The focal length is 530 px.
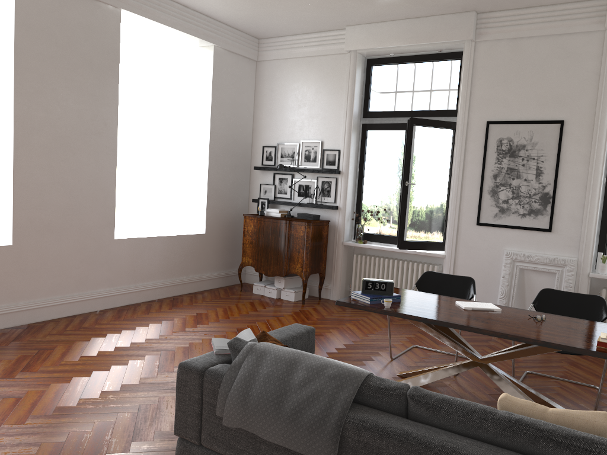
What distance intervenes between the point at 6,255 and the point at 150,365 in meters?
2.11

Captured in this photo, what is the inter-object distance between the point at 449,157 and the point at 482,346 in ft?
8.44

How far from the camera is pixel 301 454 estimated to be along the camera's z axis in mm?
2594

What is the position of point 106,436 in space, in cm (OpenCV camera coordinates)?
(-127, 128, 341)

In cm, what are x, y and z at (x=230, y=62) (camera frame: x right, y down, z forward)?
(-112, -270, 802)

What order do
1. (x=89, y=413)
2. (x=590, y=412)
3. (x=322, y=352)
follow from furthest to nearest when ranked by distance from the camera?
(x=322, y=352), (x=89, y=413), (x=590, y=412)

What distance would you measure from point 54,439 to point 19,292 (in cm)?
283

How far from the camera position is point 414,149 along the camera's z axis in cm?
697

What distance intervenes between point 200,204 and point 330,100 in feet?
8.22

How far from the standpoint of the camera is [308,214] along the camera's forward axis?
783 cm

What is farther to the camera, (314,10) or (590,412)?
(314,10)

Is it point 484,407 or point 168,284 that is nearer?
point 484,407

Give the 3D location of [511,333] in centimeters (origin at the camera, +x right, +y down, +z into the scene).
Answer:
(147, 67, 372)

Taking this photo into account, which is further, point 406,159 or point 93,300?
point 406,159

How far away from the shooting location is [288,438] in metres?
2.56

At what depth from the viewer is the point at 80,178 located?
6.11 meters

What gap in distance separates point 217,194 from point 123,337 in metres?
3.19

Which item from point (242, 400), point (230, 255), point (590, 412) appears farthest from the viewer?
point (230, 255)

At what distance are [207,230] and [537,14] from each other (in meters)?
5.24

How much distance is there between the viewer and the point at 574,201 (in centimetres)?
617

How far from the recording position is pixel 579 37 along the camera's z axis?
6.06 m

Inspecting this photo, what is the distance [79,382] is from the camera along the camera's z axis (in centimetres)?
425

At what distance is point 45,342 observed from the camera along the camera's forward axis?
16.9 feet
